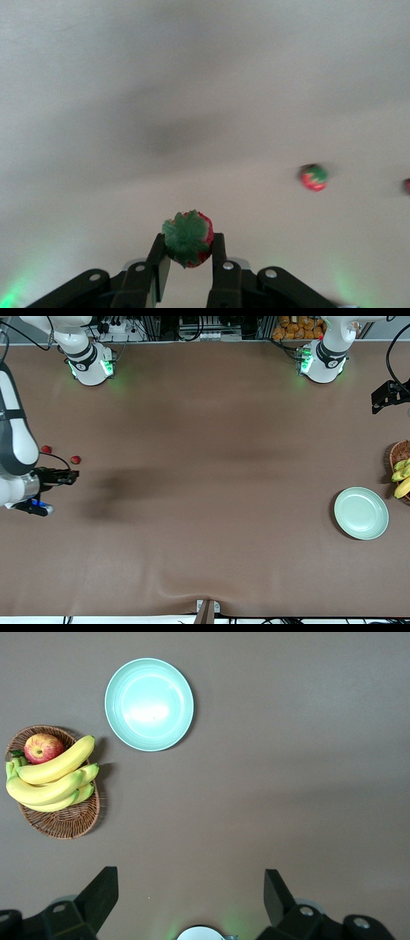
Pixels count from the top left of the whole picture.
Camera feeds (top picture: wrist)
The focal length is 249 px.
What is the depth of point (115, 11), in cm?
23.8
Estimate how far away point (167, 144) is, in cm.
32.8
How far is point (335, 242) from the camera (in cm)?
41.5
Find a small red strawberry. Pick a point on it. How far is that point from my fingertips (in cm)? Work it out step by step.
Where the fingertips would meet: at (190, 245), depth ≈ 16.4 cm
Small red strawberry: at (187, 239), depth ≈ 14.0 cm
Forward = object depth − fingertip depth = 14.0 − 16.4 = -2.4 cm
Right of the fingertips ≈ 0.0 cm
Down from the fingertips ≈ -1.2 cm
Straight-line distance = √(forward² + right² + down²) = √((-2.4)² + 0.0² + (-1.2)²) = 2.7 cm
